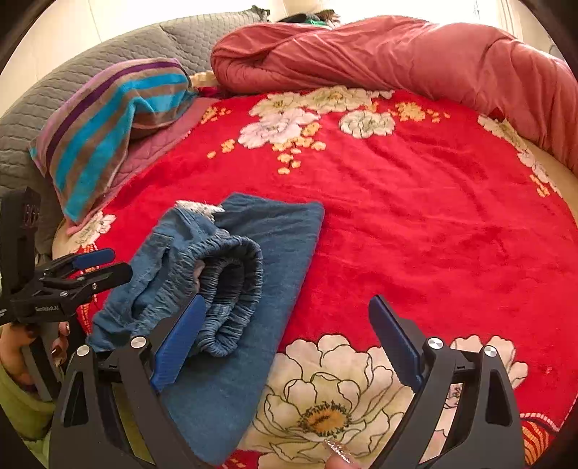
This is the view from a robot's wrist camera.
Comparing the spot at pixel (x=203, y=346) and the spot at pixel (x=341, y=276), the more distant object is the spot at pixel (x=341, y=276).
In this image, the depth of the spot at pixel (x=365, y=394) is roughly 105 mm.
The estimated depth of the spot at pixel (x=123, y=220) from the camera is 325 mm.
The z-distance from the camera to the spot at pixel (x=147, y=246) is 202 mm.
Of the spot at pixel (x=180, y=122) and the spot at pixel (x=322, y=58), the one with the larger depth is the spot at pixel (x=180, y=122).
